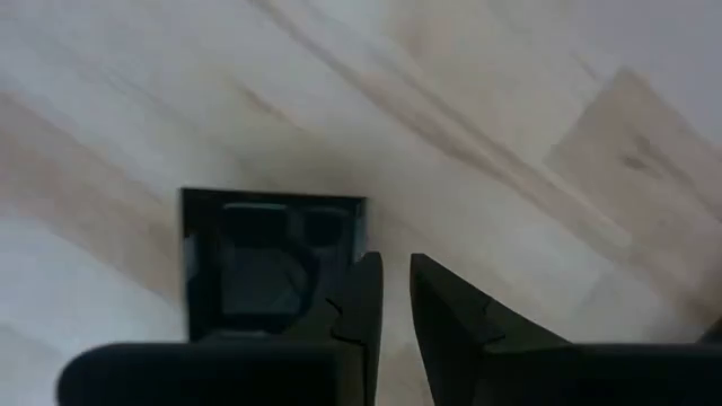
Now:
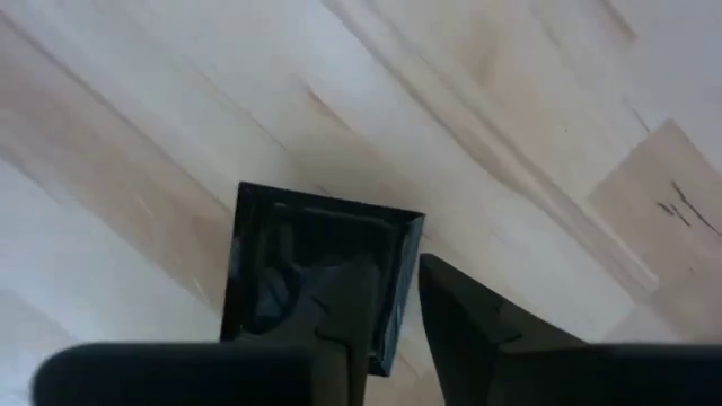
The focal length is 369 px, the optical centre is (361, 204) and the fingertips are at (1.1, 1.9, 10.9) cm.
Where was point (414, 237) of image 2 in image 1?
[365, 218]
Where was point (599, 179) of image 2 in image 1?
[555, 142]
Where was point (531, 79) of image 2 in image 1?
[470, 46]
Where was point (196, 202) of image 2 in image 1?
[148, 210]
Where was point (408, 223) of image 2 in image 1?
[358, 206]
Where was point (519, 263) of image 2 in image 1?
[479, 234]
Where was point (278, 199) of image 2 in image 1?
[225, 200]
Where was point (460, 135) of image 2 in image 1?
[404, 114]
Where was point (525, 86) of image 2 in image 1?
[463, 54]
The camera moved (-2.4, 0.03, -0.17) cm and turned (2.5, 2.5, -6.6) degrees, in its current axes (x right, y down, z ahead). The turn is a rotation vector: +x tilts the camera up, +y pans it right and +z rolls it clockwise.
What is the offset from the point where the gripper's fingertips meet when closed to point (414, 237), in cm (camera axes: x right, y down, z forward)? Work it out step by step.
In image 1: (365, 218)
Lens distortion: small
With the camera's turn undone = (365, 218) rotated by (-2.5, -2.5, 6.6) degrees = (346, 234)
Parallax in x = 346 − 414 = -68 px
Pixels from centre = 346 − 361 = -15 px
Depth = (focal length × move right − pixels from centre × move ahead) ÷ parallax = (369 × (-2.4) − (-15) × (-0.17)) ÷ (-68) = (-885.6 − 2.55) ÷ (-68) = -888.15 ÷ (-68) = 13.1 cm
Right of the camera = (x − centre x) × depth ÷ focal length = (414 − 361) × 13.1 ÷ 369 = 1.9 cm
Down from the camera = (y − centre y) × depth ÷ focal length = (237 − 204) × 13.1 ÷ 369 = 1.2 cm
Offset = (right, down, depth) − fingertips = (1.9, 1.2, 13.1) − (1.1, 1.9, 10.9) = (0.8, -0.7, 2.2) cm
Would the fingertips close on that exact spot? no
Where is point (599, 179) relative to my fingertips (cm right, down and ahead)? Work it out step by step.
In image 1: (555, 142)
Lens distortion: small
With the camera's turn undone = (555, 142) rotated by (-2.5, -2.5, 6.6) degrees = (539, 181)
Parallax in x = 539 − 599 = -60 px
Pixels from centre = 539 − 361 = 178 px
Depth = (focal length × move right − pixels from centre × move ahead) ÷ parallax = (369 × (-2.4) − 178 × (-0.17)) ÷ (-60) = (-885.6 − (-30.26)) ÷ (-60) = -855.34 ÷ (-60) = 14.3 cm
Right of the camera = (x − centre x) × depth ÷ focal length = (599 − 361) × 14.3 ÷ 369 = 9.2 cm
Down from the camera = (y − centre y) × depth ÷ focal length = (179 − 204) × 14.3 ÷ 369 = -1.0 cm
Offset = (right, down, depth) − fingertips = (9.2, -1.0, 14.3) − (1.1, 1.9, 10.9) = (8.1, -2.9, 3.4) cm
Would the fingertips close on that exact spot? no
